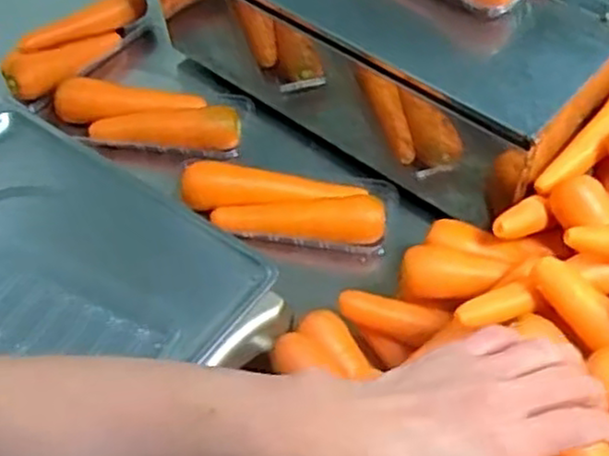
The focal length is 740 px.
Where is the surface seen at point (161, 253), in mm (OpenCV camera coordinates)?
(-119, 22, 619)

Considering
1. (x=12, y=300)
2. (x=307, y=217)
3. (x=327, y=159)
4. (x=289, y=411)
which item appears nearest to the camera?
(x=289, y=411)

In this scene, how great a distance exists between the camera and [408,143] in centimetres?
72.3

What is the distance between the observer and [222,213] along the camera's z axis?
0.74 meters

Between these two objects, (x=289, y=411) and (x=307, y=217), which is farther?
(x=307, y=217)

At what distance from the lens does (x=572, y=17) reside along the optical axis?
2.290ft

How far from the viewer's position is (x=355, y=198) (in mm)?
737

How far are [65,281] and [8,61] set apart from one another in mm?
364

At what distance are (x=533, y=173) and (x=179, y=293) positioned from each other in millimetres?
328

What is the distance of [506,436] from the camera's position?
0.34m

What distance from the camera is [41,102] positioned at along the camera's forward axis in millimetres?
844

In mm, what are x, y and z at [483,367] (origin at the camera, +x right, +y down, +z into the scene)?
(89, 70, 367)

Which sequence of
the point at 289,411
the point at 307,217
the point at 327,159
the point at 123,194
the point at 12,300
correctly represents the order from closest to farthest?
the point at 289,411
the point at 12,300
the point at 123,194
the point at 307,217
the point at 327,159

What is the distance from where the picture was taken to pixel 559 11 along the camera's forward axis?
2.326 feet

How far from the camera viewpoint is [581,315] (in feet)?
1.73

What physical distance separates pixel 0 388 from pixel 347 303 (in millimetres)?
331

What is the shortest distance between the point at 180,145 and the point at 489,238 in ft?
1.15

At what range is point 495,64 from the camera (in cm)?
69.2

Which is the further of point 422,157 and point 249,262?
point 422,157

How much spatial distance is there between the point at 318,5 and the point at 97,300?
39.3 centimetres

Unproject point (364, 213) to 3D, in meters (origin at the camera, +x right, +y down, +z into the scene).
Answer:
(0.060, -0.015, 0.731)

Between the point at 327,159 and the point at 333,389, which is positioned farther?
the point at 327,159

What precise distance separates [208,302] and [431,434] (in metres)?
0.28
